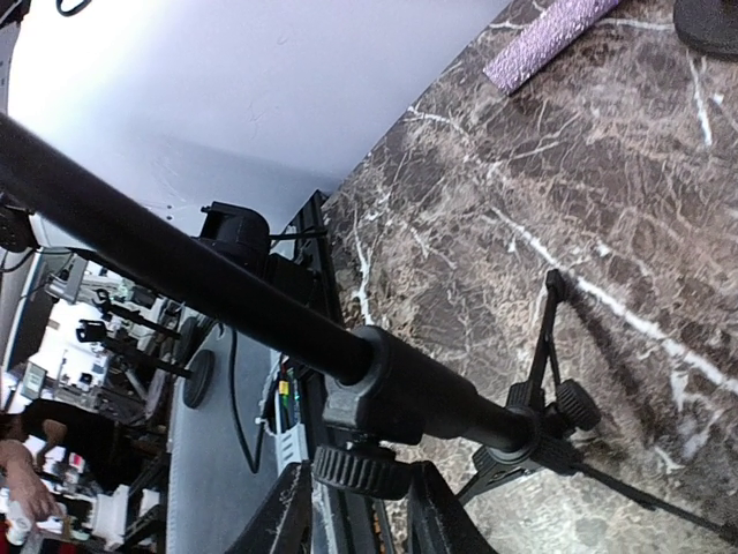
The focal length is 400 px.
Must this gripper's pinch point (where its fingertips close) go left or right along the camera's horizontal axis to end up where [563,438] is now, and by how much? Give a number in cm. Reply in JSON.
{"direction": "right", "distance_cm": 8.1}

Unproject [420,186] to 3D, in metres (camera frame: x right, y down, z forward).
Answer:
(0.064, -0.093, 0.393)

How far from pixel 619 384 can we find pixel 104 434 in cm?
281.4

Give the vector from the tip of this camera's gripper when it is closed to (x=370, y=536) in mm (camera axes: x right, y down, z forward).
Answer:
(9, 136, 153)

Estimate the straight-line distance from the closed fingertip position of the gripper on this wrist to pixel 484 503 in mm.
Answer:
149

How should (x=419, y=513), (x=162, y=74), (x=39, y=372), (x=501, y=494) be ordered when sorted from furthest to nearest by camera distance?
(x=39, y=372) → (x=162, y=74) → (x=501, y=494) → (x=419, y=513)

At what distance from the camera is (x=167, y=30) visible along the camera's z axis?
414 millimetres

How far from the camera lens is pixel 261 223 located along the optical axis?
39.6 centimetres

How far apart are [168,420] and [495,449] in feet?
2.582

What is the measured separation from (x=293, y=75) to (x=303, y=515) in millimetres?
532

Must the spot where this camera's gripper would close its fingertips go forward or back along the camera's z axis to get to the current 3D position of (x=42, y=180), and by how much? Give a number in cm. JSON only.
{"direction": "back", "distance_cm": 5.1}

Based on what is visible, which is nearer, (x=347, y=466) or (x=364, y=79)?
(x=347, y=466)

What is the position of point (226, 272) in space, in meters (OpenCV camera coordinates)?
(-0.021, -0.001, 0.061)

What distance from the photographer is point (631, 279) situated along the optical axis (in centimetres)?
18.6

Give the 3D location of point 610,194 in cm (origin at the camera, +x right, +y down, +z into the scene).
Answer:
(16.4, -5.4, 21.7)

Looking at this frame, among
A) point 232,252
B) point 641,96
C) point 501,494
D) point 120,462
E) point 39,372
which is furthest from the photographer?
point 39,372

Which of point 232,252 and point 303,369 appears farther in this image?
point 303,369

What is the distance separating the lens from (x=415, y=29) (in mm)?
468

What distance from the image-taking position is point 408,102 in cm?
53.6

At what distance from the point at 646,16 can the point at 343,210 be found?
16.25 inches

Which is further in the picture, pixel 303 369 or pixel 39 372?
pixel 39 372

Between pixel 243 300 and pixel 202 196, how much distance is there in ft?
1.928

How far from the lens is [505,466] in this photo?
13.1 centimetres

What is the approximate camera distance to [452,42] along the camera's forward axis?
483mm

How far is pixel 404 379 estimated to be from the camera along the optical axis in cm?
8.0

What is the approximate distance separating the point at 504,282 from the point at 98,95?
575 mm

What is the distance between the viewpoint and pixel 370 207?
45.4 centimetres
